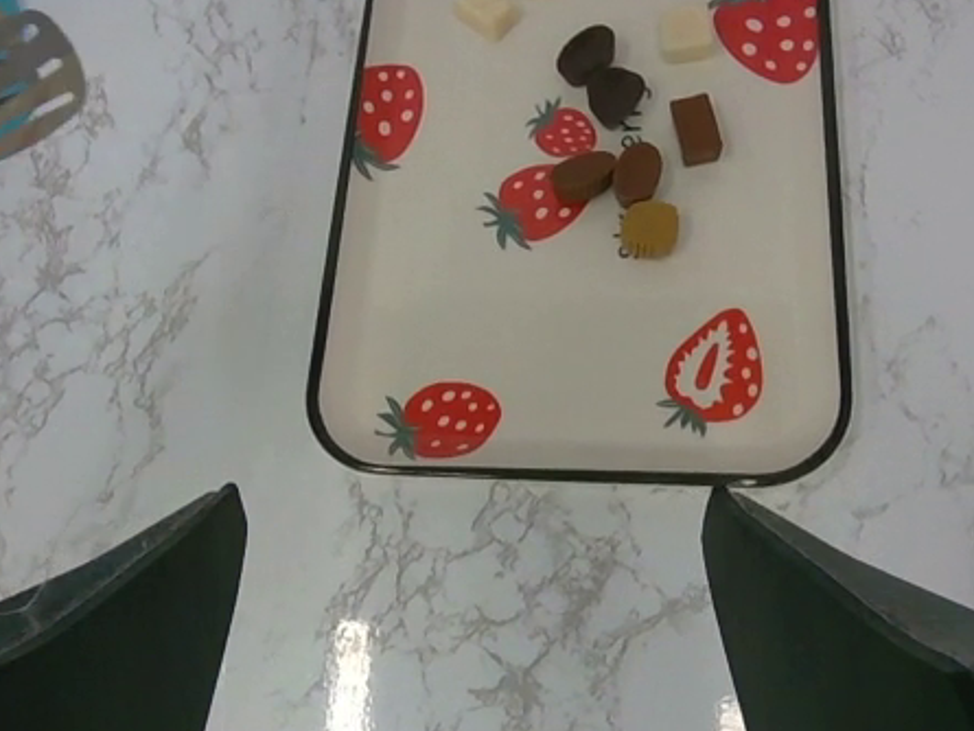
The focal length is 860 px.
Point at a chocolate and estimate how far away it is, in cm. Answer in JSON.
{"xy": [694, 119], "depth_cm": 44.9}
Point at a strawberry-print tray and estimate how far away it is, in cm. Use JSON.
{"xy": [495, 342], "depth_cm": 44.7}
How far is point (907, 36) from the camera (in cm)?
46.1
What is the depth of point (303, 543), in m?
0.436
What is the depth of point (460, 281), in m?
0.463
